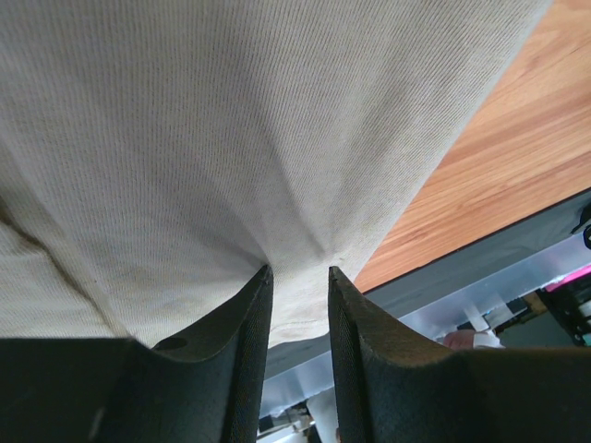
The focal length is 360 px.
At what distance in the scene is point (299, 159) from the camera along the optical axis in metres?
0.098

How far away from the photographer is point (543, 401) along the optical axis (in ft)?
0.099

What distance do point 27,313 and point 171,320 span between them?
0.054 m

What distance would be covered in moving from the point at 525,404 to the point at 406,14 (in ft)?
0.236

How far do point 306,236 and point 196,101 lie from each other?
0.073 meters

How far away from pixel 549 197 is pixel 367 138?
0.191 m

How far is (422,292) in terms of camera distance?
0.975 ft

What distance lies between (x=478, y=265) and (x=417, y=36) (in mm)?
263

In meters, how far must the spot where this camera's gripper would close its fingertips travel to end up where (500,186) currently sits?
0.113

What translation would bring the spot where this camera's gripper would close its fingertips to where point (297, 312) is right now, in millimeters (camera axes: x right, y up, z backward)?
(-1, -28, -50)

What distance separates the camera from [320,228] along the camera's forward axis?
13.4cm

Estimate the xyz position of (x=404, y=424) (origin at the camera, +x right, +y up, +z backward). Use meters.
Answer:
(0.015, -0.028, -0.050)

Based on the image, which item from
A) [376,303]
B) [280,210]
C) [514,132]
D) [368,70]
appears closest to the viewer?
[368,70]

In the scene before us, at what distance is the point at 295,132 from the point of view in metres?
0.089

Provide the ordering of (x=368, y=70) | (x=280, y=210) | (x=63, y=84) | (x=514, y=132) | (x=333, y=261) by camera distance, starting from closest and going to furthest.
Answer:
1. (x=63, y=84)
2. (x=368, y=70)
3. (x=280, y=210)
4. (x=514, y=132)
5. (x=333, y=261)

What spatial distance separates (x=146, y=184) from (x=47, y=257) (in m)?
0.035

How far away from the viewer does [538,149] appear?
160 mm

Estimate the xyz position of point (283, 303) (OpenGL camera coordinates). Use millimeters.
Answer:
(-9, -40, -181)

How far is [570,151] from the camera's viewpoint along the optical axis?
0.177 m

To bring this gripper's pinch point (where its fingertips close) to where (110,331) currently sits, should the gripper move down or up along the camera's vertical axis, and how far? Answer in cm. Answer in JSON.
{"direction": "down", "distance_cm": 2.1}

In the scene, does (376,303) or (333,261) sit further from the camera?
(376,303)

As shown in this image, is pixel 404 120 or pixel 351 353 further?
pixel 404 120

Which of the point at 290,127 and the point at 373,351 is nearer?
the point at 373,351

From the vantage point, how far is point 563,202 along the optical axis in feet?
0.821

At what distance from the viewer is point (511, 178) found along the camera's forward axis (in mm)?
175

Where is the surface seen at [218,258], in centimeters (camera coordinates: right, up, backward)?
(-2.9, -1.2, -12.5)

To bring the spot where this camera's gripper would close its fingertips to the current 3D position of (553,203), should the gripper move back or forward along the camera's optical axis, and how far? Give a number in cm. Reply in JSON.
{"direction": "forward", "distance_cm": 9.7}
